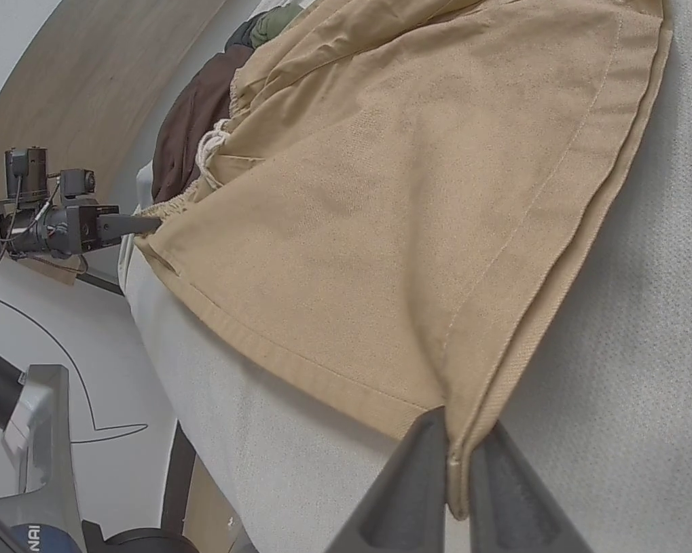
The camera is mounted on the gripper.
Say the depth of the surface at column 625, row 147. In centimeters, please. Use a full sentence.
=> The distance from the camera to the surface at column 625, row 147 is 9.0 cm.
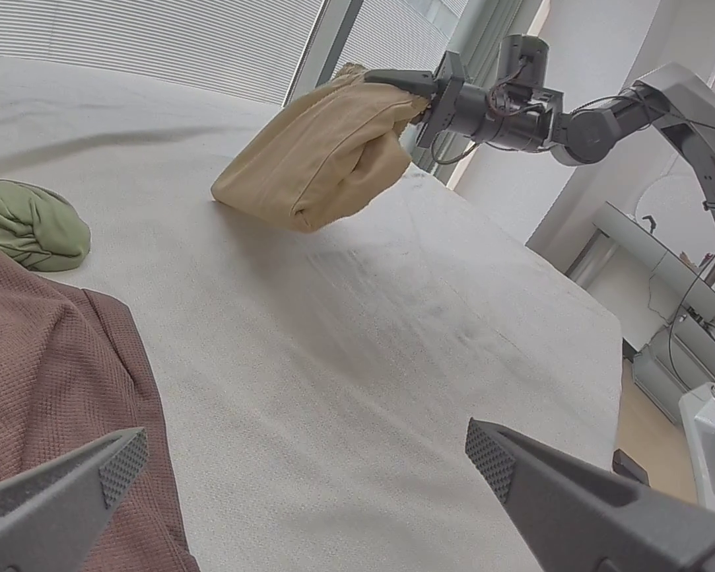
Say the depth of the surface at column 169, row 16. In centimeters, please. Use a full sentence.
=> The distance from the camera to the surface at column 169, row 16 is 85.4 cm.
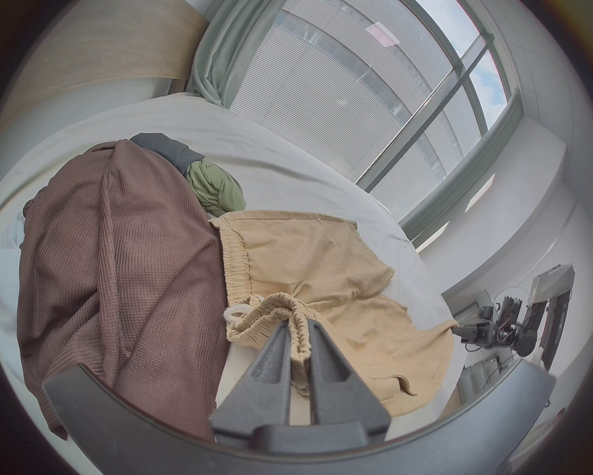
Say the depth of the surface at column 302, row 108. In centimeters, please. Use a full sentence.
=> The distance from the camera to the surface at column 302, row 108 is 95.8 cm.
